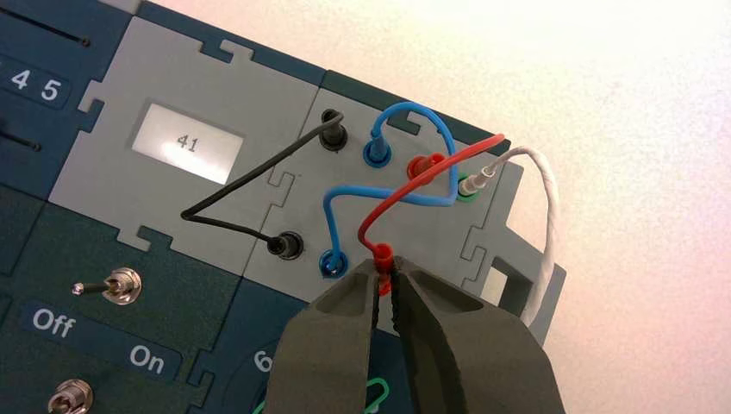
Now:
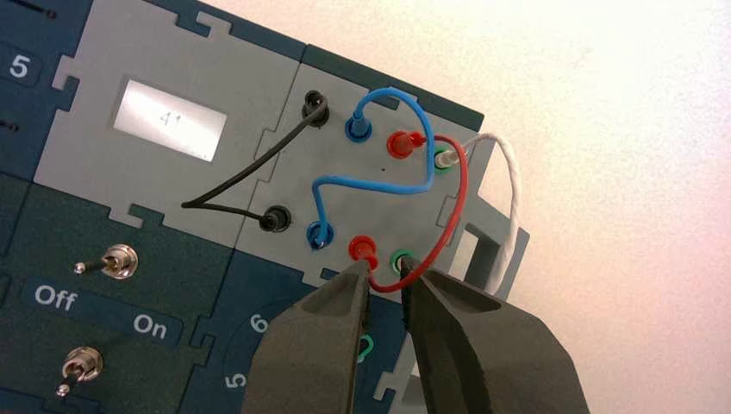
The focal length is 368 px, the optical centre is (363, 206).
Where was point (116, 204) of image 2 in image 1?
[126, 226]
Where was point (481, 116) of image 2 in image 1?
[507, 142]
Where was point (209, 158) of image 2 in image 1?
[223, 180]
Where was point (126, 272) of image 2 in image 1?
[127, 298]
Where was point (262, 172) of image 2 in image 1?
[275, 196]
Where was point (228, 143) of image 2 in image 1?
[242, 165]
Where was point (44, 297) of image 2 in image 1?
[42, 322]
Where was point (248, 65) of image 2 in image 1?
[268, 90]
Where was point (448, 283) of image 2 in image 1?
on the gripper
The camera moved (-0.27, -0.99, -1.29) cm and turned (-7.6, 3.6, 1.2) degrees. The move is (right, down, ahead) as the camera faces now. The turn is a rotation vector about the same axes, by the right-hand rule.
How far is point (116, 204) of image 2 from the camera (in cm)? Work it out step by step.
Same point in image 1: (126, 226)
Lens distortion: small
Without the rotation = (126, 226) rotated by (7.6, -3.6, -1.2) degrees = (92, 182)
Parallax in x = 92 − 116 = -24 px
Pixels from centre = 92 − 363 = -271 px
Depth = (focal length × move right − pixels from centre × move ahead) / parallax = (368 × (-0.27) − (-271) × (-1.29)) / (-24) = (-99.36 − 349.59) / (-24) = -448.95 / (-24) = 18.7 cm
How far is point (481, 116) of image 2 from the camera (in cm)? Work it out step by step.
Same point in image 1: (507, 142)
Lens distortion: small
Without the rotation = (507, 142) rotated by (7.6, -3.6, -1.2) degrees = (483, 89)
Parallax in y = 89 − 116 = -27 px
Pixels from centre = 89 − 206 = -117 px
Depth = (focal length × move down − pixels from centre × move ahead) / parallax = (368 × (-0.99) − (-117) × (-1.29)) / (-27) = (-364.32 − 150.93) / (-27) = -515.25 / (-27) = 19.1 cm
